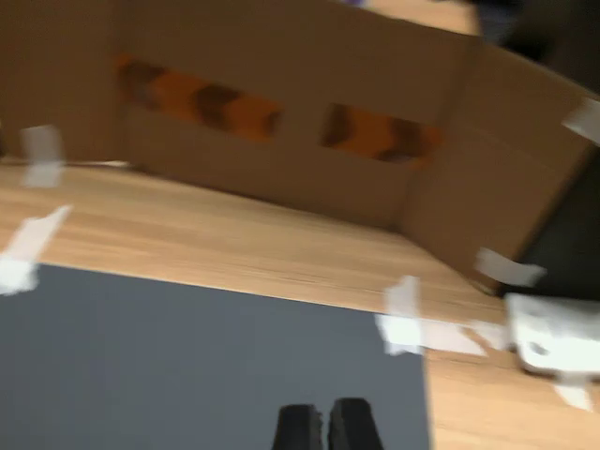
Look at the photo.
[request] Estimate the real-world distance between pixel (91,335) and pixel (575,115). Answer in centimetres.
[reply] About 41 centimetres apart.
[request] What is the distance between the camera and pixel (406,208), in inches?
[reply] Approximately 23 inches.
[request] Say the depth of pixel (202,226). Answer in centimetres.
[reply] Somewhere near 57 centimetres.
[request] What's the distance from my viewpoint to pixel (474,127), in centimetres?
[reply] Looks like 49 centimetres.
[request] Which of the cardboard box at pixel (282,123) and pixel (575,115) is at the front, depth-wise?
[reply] Closer: pixel (575,115)
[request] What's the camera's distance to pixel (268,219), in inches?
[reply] Around 23 inches.
